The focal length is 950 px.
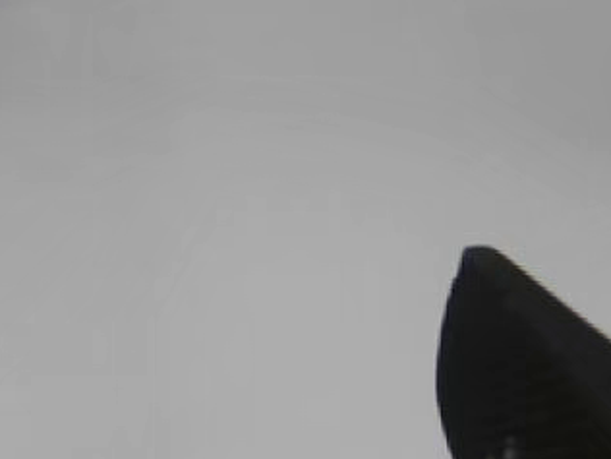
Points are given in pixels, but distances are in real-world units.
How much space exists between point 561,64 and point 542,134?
0.153 ft

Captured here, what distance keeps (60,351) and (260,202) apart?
0.103 meters

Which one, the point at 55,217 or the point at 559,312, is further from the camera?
the point at 55,217

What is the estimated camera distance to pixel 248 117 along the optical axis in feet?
1.390

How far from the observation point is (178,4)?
1.488 feet

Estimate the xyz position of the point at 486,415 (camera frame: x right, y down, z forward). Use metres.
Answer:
(0.020, 0.020, 0.111)

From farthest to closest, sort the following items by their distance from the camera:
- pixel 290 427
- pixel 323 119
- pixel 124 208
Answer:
pixel 323 119
pixel 124 208
pixel 290 427

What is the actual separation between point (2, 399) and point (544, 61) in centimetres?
29.4

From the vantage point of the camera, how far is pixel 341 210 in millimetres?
405

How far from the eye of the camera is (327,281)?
386 mm

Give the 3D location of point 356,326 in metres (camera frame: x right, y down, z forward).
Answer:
(0.020, 0.037, 0.378)

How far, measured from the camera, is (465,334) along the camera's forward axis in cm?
11.5

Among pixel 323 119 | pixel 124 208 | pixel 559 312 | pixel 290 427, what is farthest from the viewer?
pixel 323 119

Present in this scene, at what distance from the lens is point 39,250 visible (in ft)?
1.226

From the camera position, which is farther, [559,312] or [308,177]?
[308,177]

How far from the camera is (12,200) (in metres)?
0.384

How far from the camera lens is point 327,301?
1.252ft

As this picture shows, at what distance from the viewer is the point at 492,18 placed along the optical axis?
1.567ft

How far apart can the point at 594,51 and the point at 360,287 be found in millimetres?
185

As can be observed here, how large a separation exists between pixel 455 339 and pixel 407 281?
27.4 cm

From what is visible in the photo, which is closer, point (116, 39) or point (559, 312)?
point (559, 312)

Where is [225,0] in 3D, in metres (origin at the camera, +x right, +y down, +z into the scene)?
(-0.039, -0.112, 0.459)

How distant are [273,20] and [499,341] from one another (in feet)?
1.220
